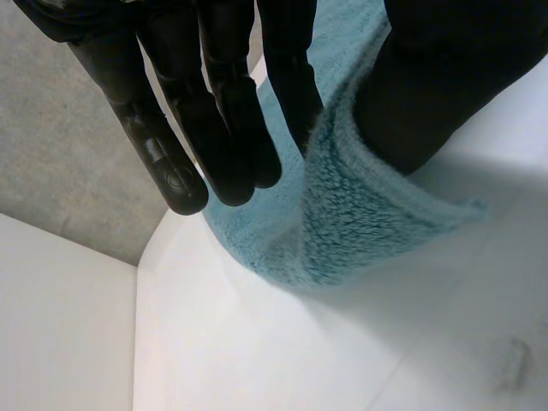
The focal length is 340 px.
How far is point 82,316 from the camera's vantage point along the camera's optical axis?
419 millimetres

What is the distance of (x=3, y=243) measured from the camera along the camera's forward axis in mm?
462

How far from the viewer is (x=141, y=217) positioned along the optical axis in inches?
24.24

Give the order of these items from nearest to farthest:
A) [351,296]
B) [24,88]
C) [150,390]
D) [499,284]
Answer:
[499,284] < [351,296] < [150,390] < [24,88]

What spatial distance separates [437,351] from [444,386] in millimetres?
11

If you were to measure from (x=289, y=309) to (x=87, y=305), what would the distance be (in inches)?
14.41

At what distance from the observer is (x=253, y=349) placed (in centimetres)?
20.7

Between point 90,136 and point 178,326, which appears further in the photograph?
point 90,136

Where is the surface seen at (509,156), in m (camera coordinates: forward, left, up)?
(0.129, -0.091, 0.020)

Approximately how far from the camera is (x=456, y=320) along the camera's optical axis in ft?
0.39

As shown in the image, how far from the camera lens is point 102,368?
360 millimetres

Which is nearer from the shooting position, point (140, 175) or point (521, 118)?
point (521, 118)

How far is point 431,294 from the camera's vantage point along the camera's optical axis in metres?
0.13

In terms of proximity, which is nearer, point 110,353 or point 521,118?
point 521,118

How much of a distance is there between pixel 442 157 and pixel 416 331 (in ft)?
0.26

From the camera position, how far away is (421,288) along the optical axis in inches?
5.26

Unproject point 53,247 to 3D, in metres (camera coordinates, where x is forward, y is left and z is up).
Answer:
(0.523, 0.347, -0.062)

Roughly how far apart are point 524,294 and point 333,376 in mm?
84

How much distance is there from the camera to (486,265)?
0.389ft

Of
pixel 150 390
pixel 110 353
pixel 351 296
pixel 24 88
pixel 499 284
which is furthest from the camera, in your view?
pixel 24 88

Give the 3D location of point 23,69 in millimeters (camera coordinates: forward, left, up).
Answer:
(491, 370, 205)

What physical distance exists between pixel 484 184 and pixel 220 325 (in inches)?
7.90

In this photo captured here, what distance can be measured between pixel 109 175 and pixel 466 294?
1.912ft
